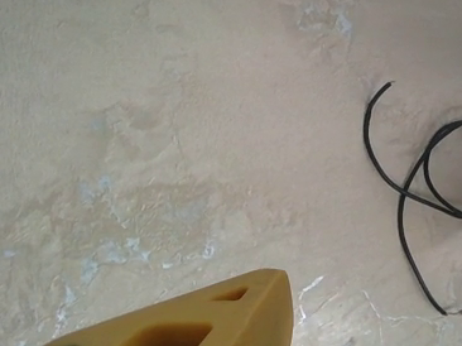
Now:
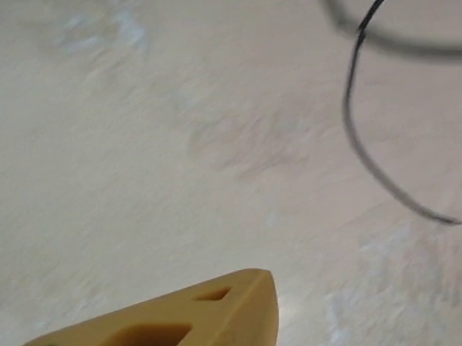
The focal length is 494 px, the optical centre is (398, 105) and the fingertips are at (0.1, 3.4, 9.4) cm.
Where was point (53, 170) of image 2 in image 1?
[282, 117]
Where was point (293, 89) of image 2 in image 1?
[446, 93]
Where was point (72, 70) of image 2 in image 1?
[304, 45]
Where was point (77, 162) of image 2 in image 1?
[297, 114]
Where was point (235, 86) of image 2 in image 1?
[406, 81]
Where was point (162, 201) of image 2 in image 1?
[346, 159]
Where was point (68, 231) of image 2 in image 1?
[284, 165]
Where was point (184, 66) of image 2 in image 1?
[374, 57]
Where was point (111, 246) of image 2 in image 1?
[309, 185]
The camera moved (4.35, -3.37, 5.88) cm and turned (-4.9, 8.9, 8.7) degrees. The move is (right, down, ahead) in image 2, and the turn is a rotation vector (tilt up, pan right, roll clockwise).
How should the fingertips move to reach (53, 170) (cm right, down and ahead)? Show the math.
Same point in image 1: (282, 117)
Lens distortion: small
With the camera's turn undone = (282, 117) rotated by (4.9, -8.9, -8.7) degrees = (198, 99)
Disparity in x = 198 - 53 = 145 px
Pixels from centre = 198 - 398 = -200 px
Depth = (focal length × move right - pixels from centre × move ahead) / disparity = (494 × 4.35 - (-200) × 5.88) / 145 = (2148.9 - (-1176)) / 145 = 3324.9 / 145 = 22.9 cm
Right of the camera ≈ -16.2 cm
Down from the camera ≈ 3.1 cm
Offset = (right, down, depth) - fingertips = (-16.2, 3.1, 22.9) - (0.1, 3.4, 9.4) = (-16.3, -0.3, 13.5) cm
Would closing now pinch that exact spot? no
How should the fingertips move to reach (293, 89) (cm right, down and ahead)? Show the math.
Same point in image 1: (446, 93)
Lens distortion: small
With the camera's turn undone = (446, 93) rotated by (4.9, -8.9, -8.7) degrees = (364, 49)
Disparity in x = 364 - 293 = 71 px
Pixels from centre = 364 - 398 = -34 px
Depth = (focal length × move right - pixels from centre × move ahead) / disparity = (494 × 4.35 - (-34) × 5.88) / 71 = (2148.9 - (-199.92)) / 71 = 2348.82 / 71 = 33.1 cm
Right of the camera = (x - centre x) × depth / focal length = (293 - 398) × 33.1 / 494 = -7.0 cm
Down from the camera = (y - centre y) × depth / focal length = (89 - 105) × 33.1 / 494 = -1.1 cm
Offset = (right, down, depth) - fingertips = (-7.0, -1.1, 33.1) - (0.1, 3.4, 9.4) = (-7.1, -4.5, 23.7) cm
Would closing now pinch that exact spot? no
